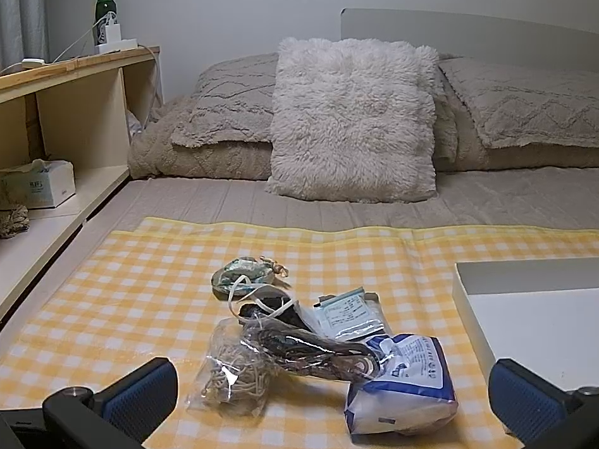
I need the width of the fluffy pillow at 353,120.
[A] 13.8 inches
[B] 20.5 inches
A
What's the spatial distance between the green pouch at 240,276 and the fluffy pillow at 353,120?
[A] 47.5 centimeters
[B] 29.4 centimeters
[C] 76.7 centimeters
A
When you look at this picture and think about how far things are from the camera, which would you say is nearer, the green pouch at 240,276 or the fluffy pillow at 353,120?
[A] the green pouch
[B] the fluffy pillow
A
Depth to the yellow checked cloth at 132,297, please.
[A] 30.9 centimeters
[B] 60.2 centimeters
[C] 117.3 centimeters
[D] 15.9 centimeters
B
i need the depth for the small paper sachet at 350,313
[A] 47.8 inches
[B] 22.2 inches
B
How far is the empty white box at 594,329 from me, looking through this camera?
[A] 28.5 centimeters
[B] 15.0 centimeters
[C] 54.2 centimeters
C
